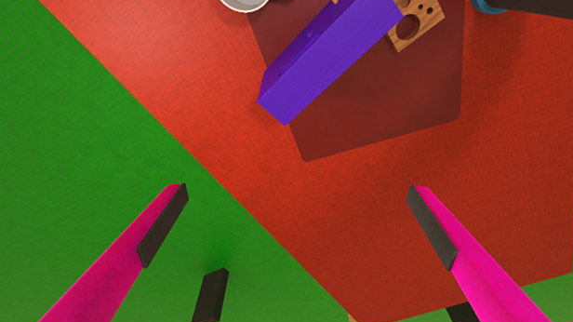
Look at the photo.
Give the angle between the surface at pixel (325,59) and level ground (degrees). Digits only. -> 0
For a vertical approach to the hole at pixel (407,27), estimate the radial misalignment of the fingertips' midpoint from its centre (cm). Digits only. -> 20.2
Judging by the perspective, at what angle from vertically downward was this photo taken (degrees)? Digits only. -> 36
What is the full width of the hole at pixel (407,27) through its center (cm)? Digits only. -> 4.1
